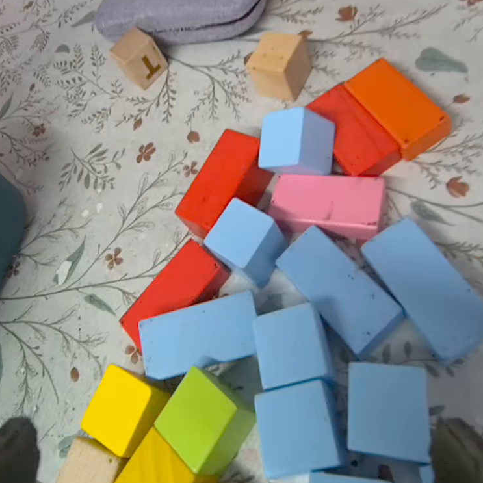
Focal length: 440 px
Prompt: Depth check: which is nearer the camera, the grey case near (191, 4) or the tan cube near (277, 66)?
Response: That's the tan cube.

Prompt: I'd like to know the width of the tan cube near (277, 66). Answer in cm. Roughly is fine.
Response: Somewhere near 4 cm.

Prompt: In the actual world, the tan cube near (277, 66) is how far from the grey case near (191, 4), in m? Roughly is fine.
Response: It comes to 0.10 m.

